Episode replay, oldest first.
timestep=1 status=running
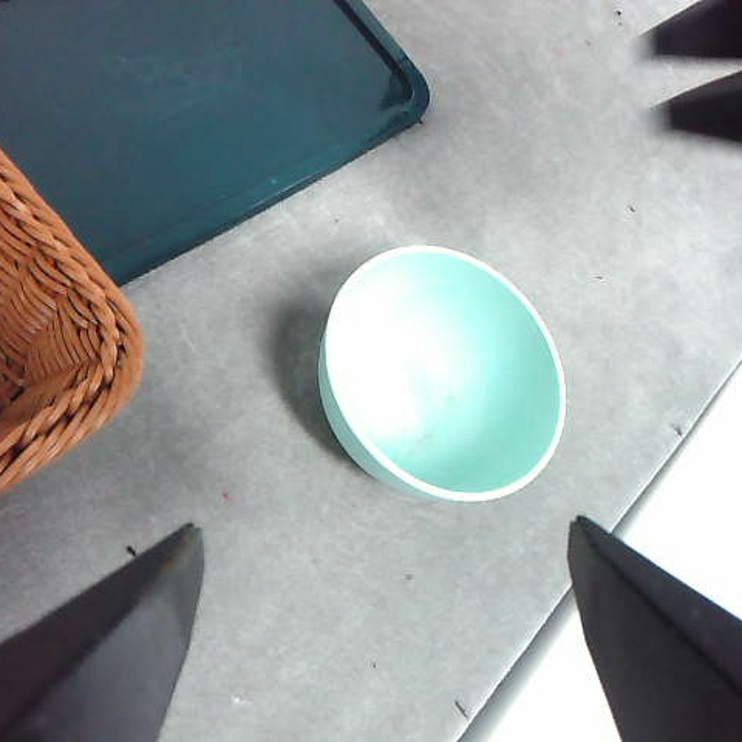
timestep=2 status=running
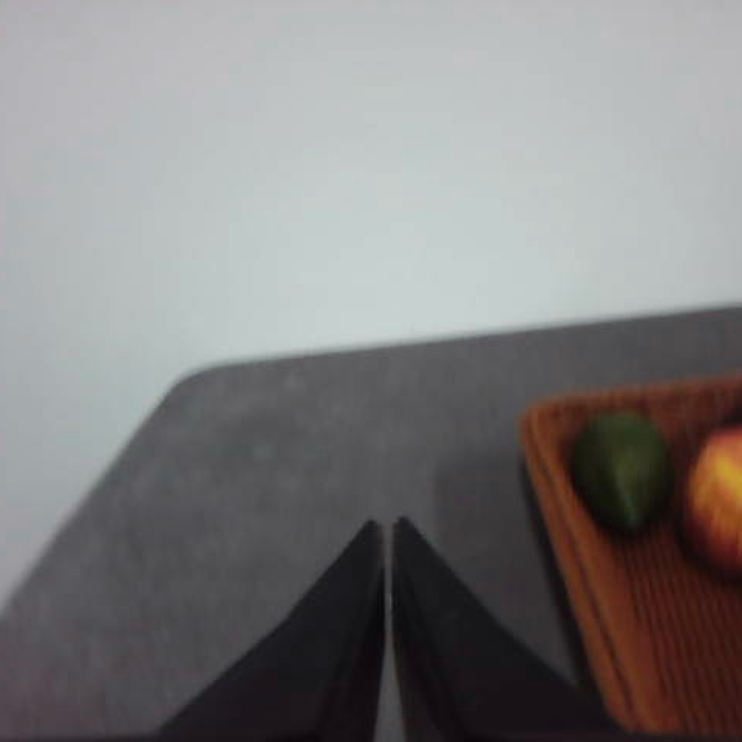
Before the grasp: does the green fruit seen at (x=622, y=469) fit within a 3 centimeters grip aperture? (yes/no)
no
